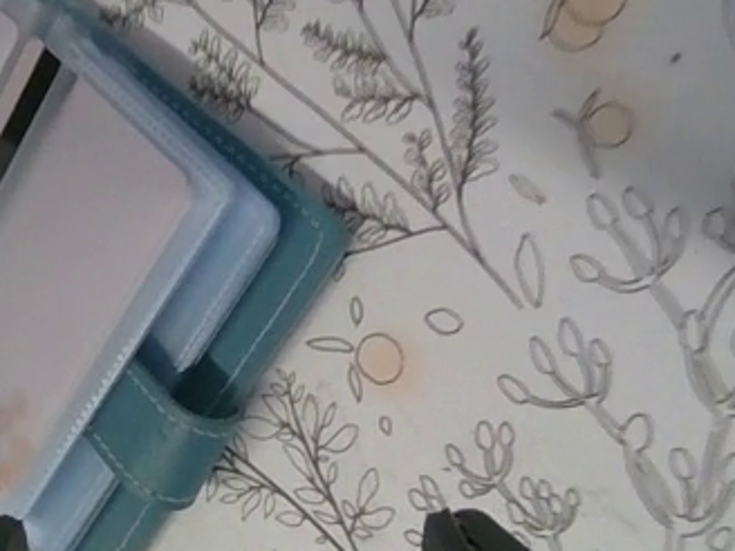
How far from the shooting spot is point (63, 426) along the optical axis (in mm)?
184

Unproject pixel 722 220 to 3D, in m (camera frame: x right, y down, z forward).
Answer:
(0.051, -0.008, 0.150)

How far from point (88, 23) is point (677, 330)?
0.418ft

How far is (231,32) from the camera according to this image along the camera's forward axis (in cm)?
18.2

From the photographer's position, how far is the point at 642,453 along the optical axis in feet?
0.515

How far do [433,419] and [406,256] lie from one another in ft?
0.093

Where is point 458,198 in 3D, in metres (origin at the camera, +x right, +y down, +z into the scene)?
(0.014, -0.013, 0.166)

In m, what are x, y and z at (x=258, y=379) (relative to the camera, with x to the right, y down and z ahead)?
(-0.021, 0.020, 0.184)

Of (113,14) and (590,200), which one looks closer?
(590,200)

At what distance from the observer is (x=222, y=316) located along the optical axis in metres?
0.175

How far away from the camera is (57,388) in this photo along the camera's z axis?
0.184 meters

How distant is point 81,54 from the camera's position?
183mm

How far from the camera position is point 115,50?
0.621 ft

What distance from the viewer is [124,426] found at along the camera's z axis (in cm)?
18.0

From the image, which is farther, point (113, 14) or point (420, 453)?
point (113, 14)

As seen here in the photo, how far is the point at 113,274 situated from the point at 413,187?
5.8 centimetres

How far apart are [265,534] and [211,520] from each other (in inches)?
0.49

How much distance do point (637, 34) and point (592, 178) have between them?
0.023 m

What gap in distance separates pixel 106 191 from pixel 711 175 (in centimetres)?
10.3

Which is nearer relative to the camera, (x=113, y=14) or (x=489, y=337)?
(x=489, y=337)

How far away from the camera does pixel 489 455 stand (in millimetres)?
167
